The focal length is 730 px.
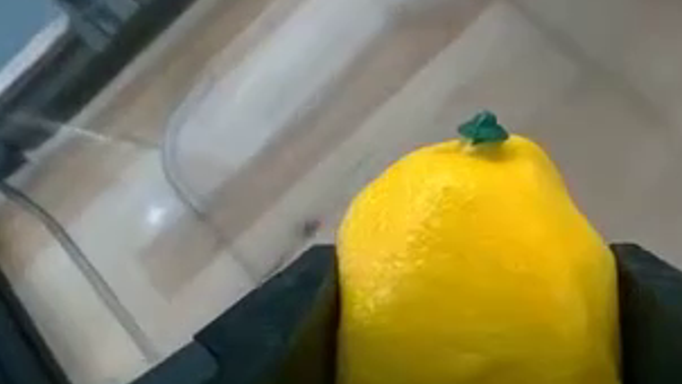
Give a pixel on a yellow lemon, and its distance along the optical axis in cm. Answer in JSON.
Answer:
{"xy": [479, 344], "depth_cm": 8.8}

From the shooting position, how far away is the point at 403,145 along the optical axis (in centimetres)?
28.3

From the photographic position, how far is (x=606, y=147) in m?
0.257

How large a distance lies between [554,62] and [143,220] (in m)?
0.180

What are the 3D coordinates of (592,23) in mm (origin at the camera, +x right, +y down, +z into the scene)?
(96, -64, 267)

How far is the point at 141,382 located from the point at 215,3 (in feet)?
0.903

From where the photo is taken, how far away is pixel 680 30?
0.840 ft

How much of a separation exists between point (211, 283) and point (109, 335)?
4.9 cm

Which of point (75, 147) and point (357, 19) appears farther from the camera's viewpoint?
point (75, 147)

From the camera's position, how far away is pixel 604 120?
259 millimetres

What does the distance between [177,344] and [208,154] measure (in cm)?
7.7

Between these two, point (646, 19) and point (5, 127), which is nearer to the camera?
point (646, 19)

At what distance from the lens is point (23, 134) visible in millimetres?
327

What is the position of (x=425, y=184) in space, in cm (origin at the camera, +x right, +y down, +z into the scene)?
(1.1, -0.1, 9.7)

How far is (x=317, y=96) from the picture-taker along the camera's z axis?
0.300 metres

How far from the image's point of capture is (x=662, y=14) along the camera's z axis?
25.9 cm

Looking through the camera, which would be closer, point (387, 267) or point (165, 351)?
point (387, 267)

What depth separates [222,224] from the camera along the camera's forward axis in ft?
0.995
